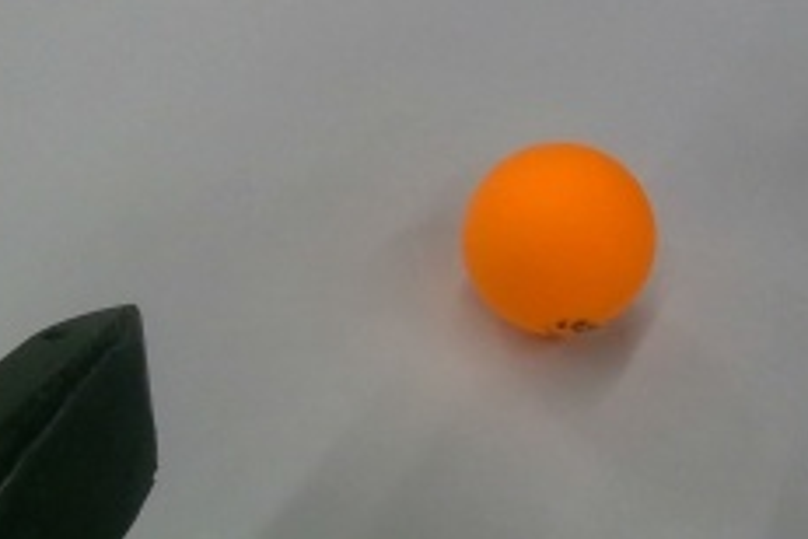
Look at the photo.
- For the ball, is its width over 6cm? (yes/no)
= no
